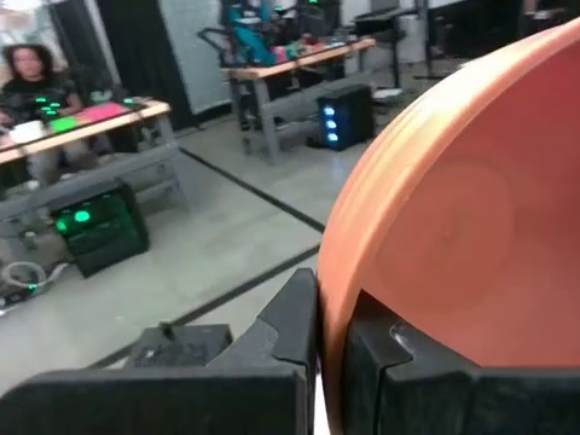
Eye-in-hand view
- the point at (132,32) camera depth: 3.7 metres
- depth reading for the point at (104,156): 2.4 metres
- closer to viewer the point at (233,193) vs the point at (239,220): the point at (239,220)
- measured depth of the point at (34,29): 2.9 metres
